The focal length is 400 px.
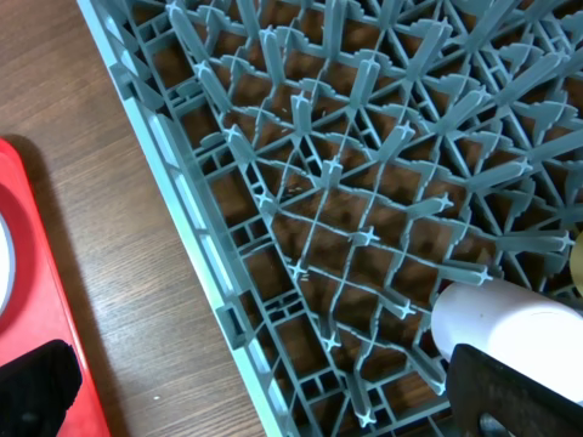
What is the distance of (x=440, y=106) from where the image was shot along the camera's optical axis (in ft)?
1.119

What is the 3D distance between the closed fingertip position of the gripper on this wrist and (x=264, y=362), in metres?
0.196

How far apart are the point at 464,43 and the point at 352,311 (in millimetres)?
241

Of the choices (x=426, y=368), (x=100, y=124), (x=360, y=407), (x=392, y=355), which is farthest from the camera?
(x=100, y=124)

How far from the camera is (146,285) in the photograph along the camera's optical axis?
0.364 m

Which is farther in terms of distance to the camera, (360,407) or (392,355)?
(392,355)

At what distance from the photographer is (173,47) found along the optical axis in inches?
14.46

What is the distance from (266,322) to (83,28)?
34.6 cm

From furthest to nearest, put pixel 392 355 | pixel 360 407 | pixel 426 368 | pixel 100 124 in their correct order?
pixel 100 124 → pixel 392 355 → pixel 426 368 → pixel 360 407

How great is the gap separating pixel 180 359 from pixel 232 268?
0.116 m

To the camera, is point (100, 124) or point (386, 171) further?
point (100, 124)

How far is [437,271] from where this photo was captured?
0.339 metres

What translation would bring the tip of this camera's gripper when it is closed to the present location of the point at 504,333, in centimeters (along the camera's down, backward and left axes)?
(2.9, -13.2, -12.5)

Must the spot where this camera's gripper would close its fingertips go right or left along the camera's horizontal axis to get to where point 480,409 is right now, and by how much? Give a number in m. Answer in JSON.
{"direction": "right", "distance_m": 0.047}

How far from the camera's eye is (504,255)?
0.334m

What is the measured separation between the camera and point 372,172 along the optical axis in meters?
0.344

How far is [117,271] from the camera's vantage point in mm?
366

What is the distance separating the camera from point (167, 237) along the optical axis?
0.365 m

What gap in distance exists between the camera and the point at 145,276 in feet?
1.196

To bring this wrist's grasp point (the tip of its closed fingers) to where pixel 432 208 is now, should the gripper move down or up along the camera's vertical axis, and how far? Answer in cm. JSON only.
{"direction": "up", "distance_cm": 4.2}

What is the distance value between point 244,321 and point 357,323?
11.0cm

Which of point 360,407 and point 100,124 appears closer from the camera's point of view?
point 360,407

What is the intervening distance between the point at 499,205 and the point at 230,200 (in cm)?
22.6

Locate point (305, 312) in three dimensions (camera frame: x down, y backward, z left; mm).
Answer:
(80, -335, -11)

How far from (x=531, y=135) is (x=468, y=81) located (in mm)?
72

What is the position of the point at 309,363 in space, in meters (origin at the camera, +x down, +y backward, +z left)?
(0.126, -0.343, -0.015)

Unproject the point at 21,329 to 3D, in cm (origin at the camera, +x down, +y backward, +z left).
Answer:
(11.1, -36.8, 26.9)
